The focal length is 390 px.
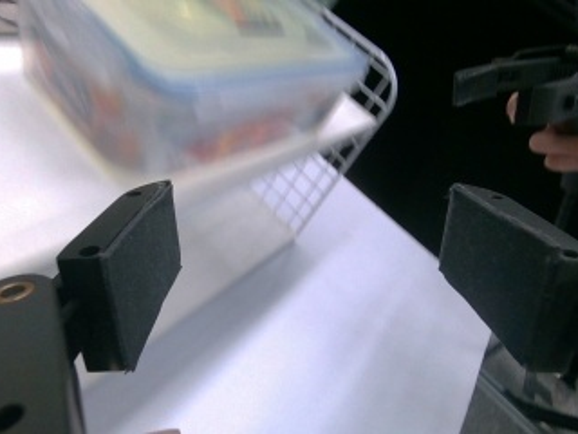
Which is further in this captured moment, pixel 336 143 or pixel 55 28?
pixel 336 143

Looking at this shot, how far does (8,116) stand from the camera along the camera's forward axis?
19.2 centimetres

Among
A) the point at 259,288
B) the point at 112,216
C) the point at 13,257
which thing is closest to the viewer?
the point at 112,216

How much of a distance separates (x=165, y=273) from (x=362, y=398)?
1.228ft

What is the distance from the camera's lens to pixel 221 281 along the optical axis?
41.4 cm

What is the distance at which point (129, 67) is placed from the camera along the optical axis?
15.4cm

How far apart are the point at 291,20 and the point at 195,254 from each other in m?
0.26

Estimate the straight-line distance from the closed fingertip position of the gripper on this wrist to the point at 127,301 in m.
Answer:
0.06

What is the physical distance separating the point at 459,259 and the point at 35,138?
19.7 centimetres

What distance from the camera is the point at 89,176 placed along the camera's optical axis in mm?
189

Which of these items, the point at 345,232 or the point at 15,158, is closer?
the point at 15,158

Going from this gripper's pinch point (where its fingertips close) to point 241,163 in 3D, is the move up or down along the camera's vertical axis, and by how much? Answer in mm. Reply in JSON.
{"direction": "up", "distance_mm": 34}

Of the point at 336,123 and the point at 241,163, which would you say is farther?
the point at 336,123

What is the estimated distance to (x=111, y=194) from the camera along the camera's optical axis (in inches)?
7.35

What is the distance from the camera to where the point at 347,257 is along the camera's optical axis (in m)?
0.56

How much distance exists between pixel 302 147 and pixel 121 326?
0.744 feet

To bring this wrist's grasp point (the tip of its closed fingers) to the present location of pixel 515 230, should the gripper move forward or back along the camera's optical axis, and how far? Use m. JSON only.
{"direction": "back", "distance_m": 0.027}

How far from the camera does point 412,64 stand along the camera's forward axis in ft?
3.39

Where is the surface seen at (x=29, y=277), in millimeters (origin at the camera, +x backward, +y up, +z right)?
(-72, -11, -49)

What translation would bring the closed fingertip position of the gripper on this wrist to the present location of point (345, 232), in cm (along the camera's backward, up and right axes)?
(-48.6, -2.1, 7.7)

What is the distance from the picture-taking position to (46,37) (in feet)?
0.58

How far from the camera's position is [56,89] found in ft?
0.63

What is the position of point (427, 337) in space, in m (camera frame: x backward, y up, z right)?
(-0.520, -0.160, 0.183)

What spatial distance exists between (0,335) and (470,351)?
1.922 feet

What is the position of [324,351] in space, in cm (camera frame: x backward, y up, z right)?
(-43.3, -14.9, 3.9)

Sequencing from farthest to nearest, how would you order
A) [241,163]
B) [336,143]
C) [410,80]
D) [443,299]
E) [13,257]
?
[410,80], [443,299], [336,143], [241,163], [13,257]

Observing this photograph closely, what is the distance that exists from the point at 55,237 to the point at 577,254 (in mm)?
172
